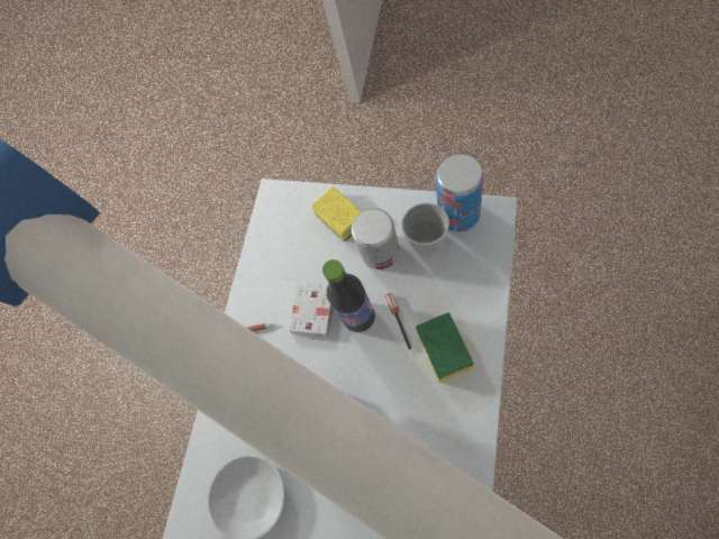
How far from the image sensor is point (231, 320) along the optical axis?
13.40 inches

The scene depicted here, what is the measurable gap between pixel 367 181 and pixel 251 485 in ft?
4.055

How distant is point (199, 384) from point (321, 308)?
0.652 meters

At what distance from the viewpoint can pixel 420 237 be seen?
100.4cm

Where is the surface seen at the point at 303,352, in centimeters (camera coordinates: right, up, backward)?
(-10.0, -14.9, -96.2)

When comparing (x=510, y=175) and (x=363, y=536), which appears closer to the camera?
(x=363, y=536)

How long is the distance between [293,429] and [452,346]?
0.609 m

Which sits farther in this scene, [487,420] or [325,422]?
[487,420]

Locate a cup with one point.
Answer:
[426, 228]

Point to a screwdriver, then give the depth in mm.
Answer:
(396, 311), 947 mm

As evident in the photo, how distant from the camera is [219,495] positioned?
34.63 inches

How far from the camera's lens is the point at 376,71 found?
208.1cm

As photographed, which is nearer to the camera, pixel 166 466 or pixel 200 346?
pixel 200 346

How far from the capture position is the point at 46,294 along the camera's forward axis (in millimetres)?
327

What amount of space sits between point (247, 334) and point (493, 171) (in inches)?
64.44

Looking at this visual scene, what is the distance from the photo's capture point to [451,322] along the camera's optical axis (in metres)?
0.898

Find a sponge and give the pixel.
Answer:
[336, 212]

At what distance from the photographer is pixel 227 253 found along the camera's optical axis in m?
1.883

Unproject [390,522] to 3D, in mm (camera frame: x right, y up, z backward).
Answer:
(17, -143, -301)

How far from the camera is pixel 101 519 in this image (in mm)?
1608
